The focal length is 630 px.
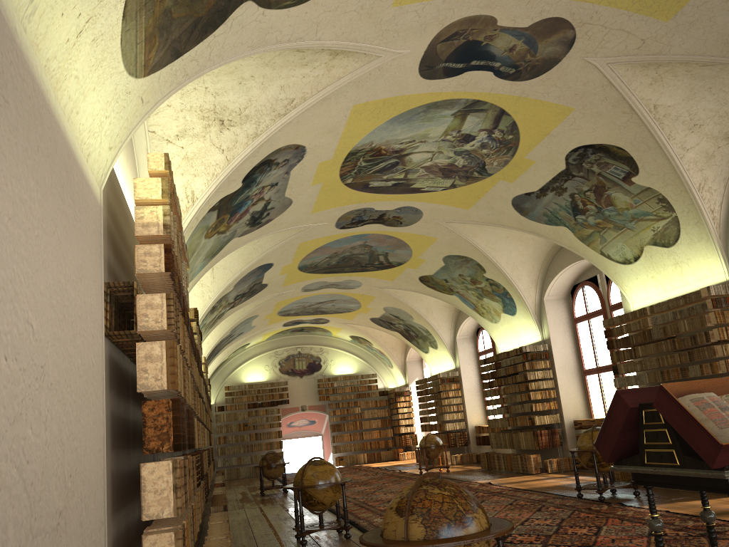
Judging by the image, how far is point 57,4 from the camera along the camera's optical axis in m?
3.80

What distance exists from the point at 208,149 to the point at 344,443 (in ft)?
90.8

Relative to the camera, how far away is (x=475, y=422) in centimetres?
2683

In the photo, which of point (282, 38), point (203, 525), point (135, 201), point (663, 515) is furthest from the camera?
point (203, 525)

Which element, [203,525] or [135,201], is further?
[203,525]

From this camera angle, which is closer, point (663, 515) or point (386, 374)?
point (663, 515)

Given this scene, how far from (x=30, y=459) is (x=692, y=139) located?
12188mm

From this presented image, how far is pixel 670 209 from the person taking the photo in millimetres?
13107

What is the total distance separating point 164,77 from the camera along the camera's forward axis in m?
6.09

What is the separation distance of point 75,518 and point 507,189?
12917 millimetres

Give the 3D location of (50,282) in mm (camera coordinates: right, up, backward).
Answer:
(-1867, 22, -3749)

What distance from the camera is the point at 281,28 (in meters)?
7.39

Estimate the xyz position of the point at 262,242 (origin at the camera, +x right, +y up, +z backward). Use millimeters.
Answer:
(-2732, 1166, -16882)

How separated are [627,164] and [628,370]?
490 cm

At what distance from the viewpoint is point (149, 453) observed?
570 centimetres

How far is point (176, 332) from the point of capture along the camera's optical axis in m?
6.23

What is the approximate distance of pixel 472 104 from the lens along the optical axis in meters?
11.7

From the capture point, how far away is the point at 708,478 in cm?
560

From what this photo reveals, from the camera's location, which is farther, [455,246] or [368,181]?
[455,246]

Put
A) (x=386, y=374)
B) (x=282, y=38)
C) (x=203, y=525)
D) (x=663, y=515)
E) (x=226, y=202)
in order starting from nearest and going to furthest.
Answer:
(x=282, y=38) < (x=663, y=515) < (x=226, y=202) < (x=203, y=525) < (x=386, y=374)

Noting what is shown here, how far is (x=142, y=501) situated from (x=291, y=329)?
2863cm

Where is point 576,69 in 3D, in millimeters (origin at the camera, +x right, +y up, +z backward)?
(3559, 3640, -10608)

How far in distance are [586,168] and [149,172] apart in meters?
9.95
